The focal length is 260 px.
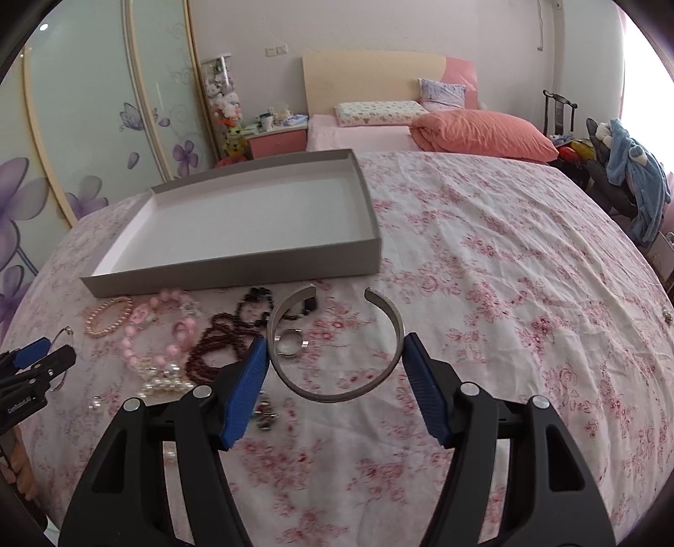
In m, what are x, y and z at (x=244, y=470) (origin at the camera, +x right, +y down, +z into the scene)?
(-0.051, 0.109, 0.107)

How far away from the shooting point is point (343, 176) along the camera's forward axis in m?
0.32

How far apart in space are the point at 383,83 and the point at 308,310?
2.18 m

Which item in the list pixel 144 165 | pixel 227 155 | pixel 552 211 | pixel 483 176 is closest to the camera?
pixel 552 211

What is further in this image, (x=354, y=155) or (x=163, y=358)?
(x=354, y=155)

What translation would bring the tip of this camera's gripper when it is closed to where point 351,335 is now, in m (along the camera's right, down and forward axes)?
(0.009, 0.004, 0.038)

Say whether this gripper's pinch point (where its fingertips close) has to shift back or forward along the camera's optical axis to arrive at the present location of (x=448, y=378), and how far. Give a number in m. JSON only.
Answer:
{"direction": "back", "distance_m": 0.049}

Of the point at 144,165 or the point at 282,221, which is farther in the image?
the point at 144,165

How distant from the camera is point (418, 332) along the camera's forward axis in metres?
0.16

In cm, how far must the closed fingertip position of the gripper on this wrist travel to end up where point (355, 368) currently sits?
3.1

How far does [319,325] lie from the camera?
17.4cm

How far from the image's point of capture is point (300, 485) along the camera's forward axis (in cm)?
10.1

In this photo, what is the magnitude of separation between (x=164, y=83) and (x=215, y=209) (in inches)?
68.02

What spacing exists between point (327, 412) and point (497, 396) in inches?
4.06

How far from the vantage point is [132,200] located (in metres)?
0.41

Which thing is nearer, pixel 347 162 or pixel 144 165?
pixel 347 162

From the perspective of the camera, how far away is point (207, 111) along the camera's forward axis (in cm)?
170.5

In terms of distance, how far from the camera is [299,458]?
0.11m

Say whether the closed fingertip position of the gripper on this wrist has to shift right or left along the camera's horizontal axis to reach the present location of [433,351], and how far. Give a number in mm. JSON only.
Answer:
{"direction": "right", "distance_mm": 60}

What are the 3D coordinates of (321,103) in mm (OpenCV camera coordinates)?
(-117, -1358, 1763)

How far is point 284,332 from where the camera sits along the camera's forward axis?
6.67 inches

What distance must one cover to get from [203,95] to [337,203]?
2.24 m

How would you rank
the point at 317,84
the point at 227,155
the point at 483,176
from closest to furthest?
the point at 483,176
the point at 317,84
the point at 227,155

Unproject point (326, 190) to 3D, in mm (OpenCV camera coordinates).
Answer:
(-12, -99, 303)

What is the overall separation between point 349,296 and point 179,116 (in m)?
1.98

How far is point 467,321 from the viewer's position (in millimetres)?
164

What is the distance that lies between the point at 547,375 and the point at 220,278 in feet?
0.84
